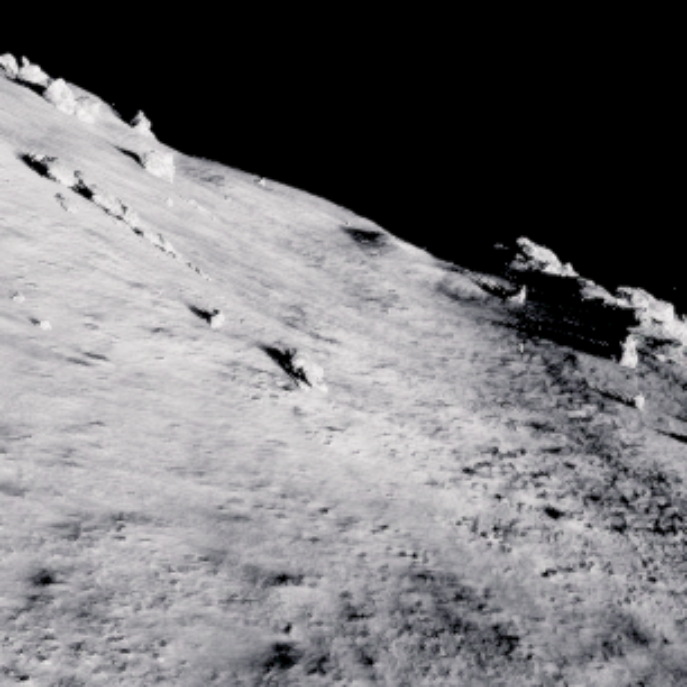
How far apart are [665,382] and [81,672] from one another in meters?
73.5

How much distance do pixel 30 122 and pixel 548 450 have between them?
1689 inches

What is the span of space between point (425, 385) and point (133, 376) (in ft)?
77.3

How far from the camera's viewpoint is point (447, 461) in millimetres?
25290

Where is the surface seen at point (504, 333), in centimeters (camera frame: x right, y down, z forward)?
(1736, -116, 7532)

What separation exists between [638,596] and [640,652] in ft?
13.4

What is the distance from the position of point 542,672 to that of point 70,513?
25.2ft

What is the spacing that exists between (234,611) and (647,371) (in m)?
72.7

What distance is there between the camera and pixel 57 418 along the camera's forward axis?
13680mm

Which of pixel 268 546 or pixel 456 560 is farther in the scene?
pixel 456 560

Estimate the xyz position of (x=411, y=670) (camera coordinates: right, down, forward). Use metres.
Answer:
(1.06, 4.35, 10.65)

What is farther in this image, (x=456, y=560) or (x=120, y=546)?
(x=456, y=560)

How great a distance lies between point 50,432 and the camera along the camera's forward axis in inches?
515

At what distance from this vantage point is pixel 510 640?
13252 millimetres

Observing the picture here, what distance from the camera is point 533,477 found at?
1109 inches

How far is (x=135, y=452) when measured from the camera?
14040mm

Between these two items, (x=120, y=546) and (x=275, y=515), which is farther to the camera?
(x=275, y=515)

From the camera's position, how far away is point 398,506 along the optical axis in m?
18.3

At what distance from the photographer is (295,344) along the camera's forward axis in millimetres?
30002

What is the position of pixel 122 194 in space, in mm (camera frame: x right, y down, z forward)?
(-13661, -9815, 48045)

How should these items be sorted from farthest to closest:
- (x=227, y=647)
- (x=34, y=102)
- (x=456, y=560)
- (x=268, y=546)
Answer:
(x=34, y=102) > (x=456, y=560) > (x=268, y=546) > (x=227, y=647)

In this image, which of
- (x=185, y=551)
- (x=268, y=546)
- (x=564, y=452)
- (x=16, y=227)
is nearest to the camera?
(x=185, y=551)

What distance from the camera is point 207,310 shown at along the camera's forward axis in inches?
1020
